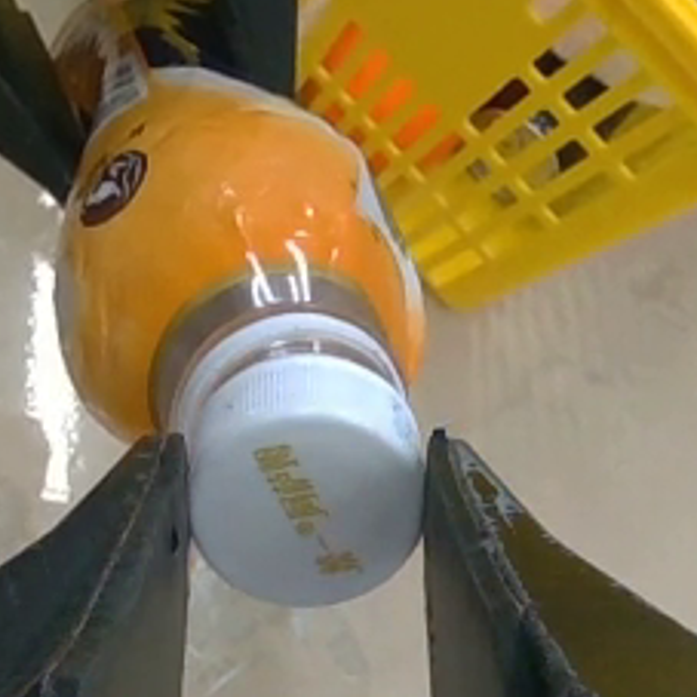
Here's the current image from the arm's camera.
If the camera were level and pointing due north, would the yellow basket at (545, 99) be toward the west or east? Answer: east
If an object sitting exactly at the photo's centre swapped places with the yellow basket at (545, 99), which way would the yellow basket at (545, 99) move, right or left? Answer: left
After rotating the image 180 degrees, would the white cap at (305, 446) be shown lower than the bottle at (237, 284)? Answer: no
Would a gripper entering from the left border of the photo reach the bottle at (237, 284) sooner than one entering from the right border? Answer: yes
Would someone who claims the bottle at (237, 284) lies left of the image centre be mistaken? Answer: no
